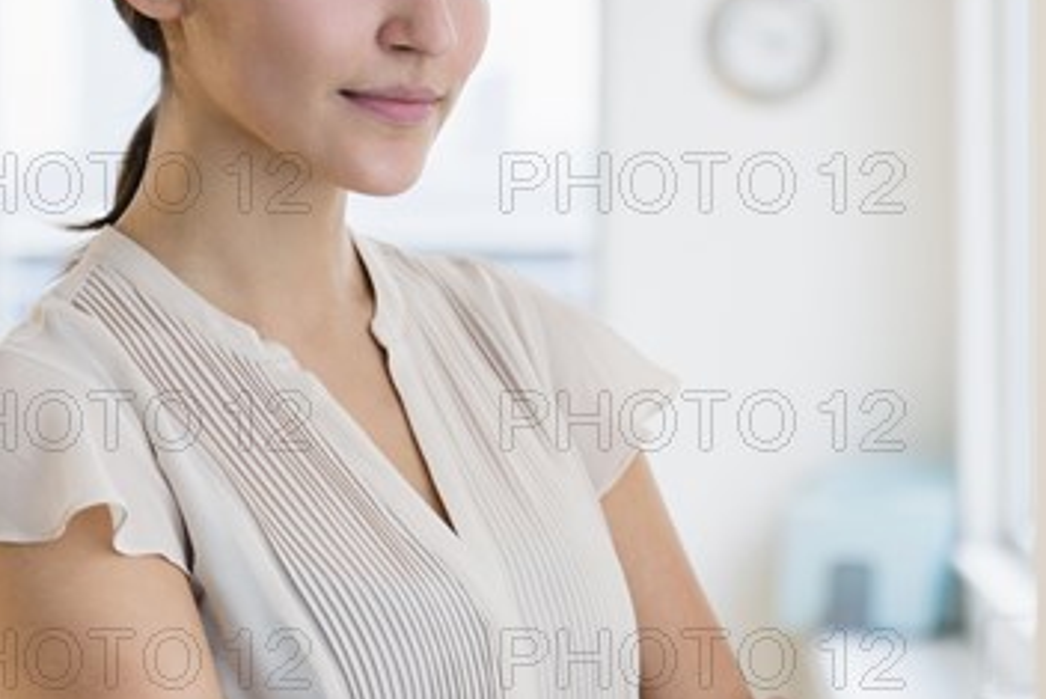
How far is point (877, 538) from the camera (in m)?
3.262
